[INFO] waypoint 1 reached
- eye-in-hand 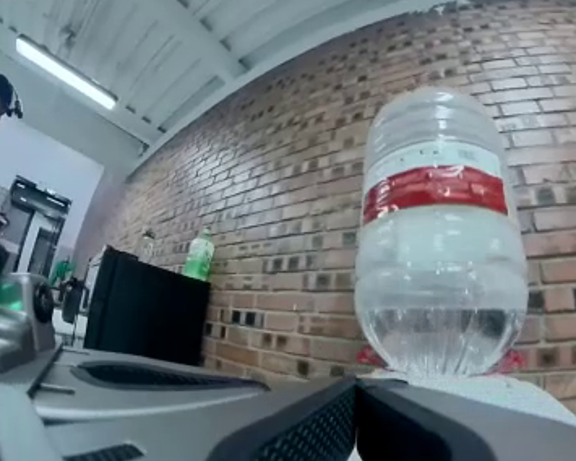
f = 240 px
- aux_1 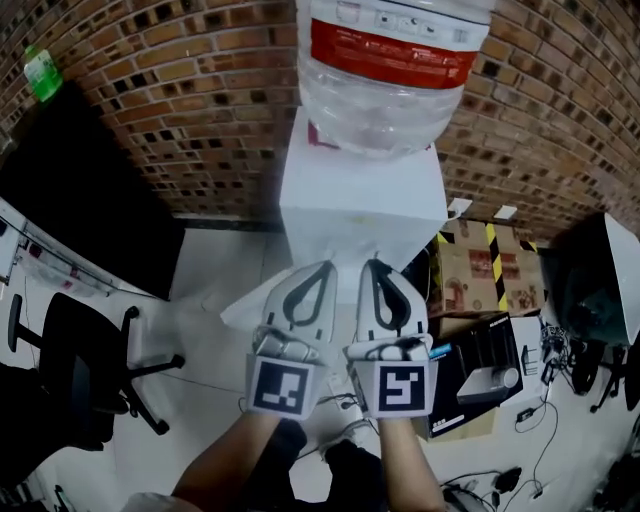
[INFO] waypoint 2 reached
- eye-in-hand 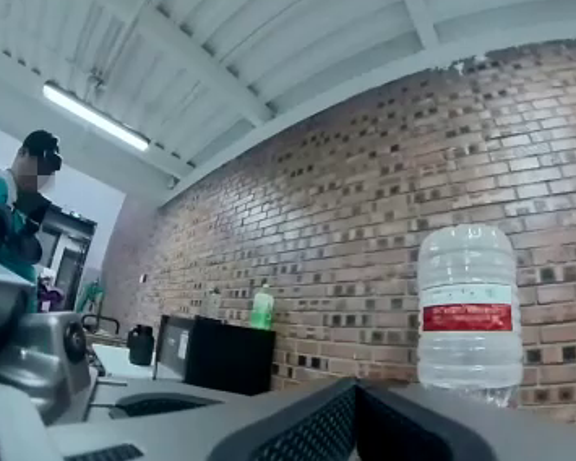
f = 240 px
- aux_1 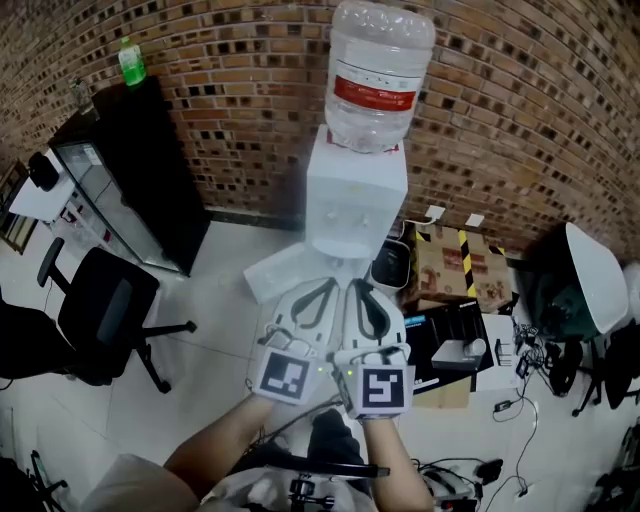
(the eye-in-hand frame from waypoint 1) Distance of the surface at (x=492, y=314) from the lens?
18.2 centimetres
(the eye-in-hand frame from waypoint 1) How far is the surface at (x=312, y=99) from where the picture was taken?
106.7 centimetres
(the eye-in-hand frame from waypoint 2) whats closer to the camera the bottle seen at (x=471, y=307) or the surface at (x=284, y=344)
The bottle seen at (x=471, y=307)
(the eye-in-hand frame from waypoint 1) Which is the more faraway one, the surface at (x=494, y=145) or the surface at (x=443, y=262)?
The surface at (x=494, y=145)
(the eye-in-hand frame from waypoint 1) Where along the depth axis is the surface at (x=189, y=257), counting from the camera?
99.5 centimetres
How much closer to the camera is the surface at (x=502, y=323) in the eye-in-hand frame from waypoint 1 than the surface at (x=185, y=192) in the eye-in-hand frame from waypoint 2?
274.0 centimetres
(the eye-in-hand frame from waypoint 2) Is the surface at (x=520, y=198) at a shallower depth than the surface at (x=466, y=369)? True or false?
False
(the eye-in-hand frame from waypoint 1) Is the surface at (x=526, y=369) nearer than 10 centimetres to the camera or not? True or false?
False
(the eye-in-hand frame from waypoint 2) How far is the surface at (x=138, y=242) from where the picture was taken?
379.7 centimetres
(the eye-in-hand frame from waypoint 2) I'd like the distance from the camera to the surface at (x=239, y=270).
152.3 centimetres
